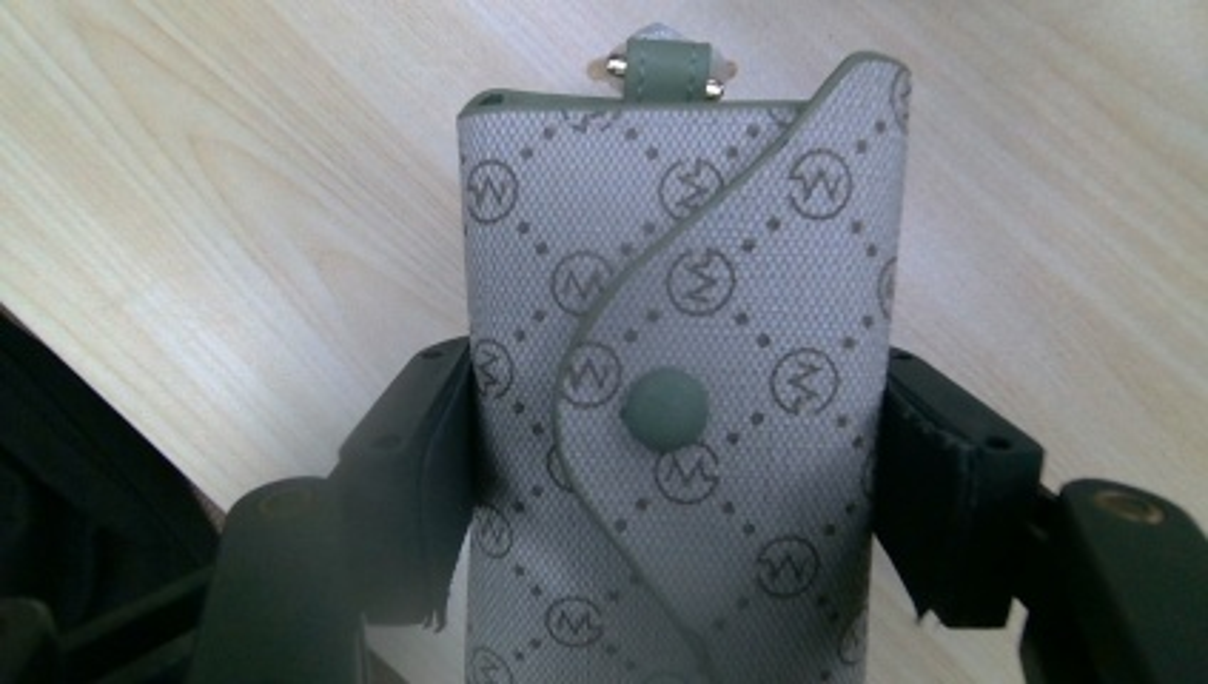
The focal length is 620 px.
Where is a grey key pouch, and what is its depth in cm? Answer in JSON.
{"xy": [682, 218], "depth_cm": 7.3}
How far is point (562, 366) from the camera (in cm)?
7.5
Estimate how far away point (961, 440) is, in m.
0.069
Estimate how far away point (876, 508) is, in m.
0.083
